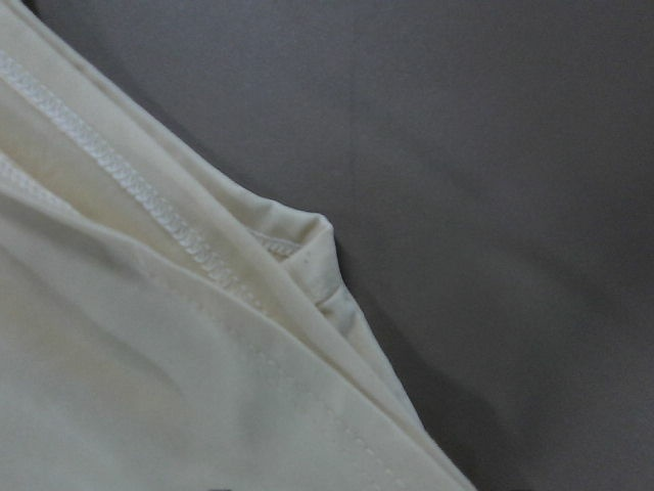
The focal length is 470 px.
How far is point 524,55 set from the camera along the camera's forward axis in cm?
15.5

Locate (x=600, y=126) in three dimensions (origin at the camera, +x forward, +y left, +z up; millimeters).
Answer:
(153, -88, 38)

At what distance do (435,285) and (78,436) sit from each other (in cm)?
13.2

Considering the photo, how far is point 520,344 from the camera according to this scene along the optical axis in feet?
0.51

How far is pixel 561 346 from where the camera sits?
6.02 inches

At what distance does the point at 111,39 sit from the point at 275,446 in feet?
0.49

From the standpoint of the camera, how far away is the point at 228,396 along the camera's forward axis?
0.512 feet

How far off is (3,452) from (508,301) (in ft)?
0.59

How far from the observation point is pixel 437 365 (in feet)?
0.51

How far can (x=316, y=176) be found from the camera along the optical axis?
0.525 ft

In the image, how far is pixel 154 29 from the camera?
0.537ft

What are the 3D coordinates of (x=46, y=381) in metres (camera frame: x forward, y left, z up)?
(0.164, 0.098, -0.048)

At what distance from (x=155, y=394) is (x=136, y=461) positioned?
2.3cm

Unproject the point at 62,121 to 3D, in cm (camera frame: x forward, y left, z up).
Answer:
(16.5, 9.3, 4.3)

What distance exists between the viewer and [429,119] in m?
0.16

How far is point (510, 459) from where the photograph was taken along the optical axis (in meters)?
0.15

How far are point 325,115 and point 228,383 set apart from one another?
0.313 feet

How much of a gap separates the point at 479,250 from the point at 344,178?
5.1cm
